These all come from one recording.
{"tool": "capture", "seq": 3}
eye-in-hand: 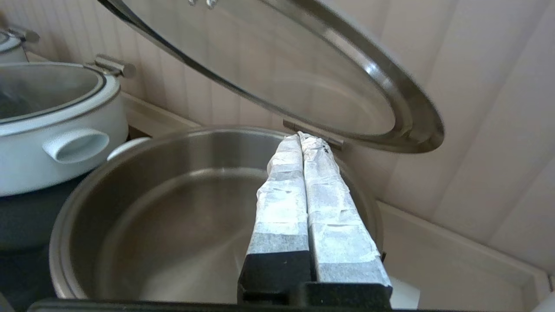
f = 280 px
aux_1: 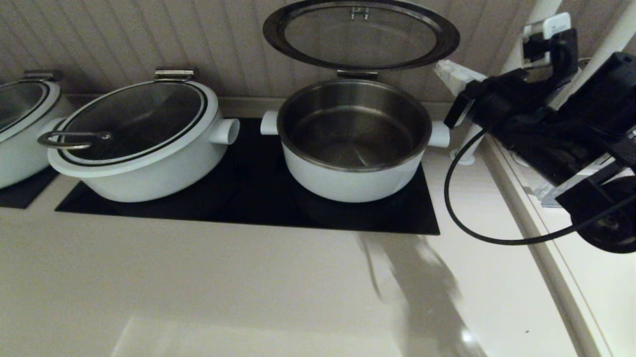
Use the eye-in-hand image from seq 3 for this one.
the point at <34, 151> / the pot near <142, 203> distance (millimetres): 184
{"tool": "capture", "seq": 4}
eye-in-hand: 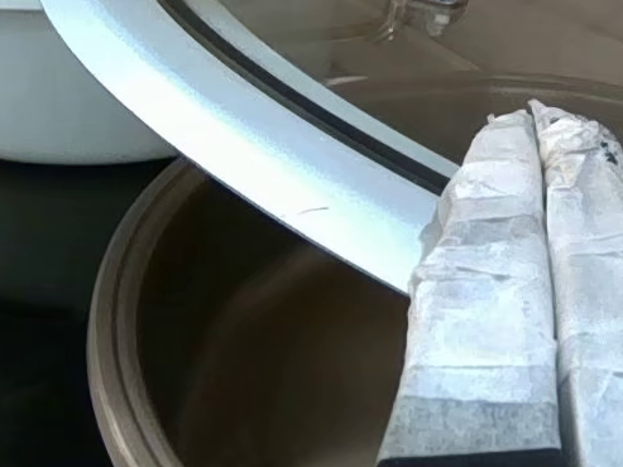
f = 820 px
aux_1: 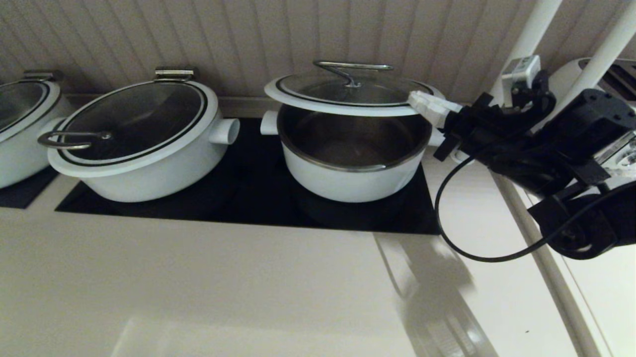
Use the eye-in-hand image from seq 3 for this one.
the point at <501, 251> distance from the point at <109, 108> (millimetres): 648
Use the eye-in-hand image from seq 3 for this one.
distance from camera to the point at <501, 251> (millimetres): 375
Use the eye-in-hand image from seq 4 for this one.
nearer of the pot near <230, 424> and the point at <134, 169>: pot near <230, 424>
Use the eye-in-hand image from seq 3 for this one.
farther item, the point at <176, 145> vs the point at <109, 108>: point at <109, 108>
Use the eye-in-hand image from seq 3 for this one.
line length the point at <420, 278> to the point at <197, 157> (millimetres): 349
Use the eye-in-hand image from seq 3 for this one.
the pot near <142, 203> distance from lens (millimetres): 379
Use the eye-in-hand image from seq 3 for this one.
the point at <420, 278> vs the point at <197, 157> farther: point at <197, 157>
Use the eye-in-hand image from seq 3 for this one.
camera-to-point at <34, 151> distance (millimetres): 398
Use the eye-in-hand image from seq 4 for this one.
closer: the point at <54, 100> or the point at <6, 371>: point at <6, 371>
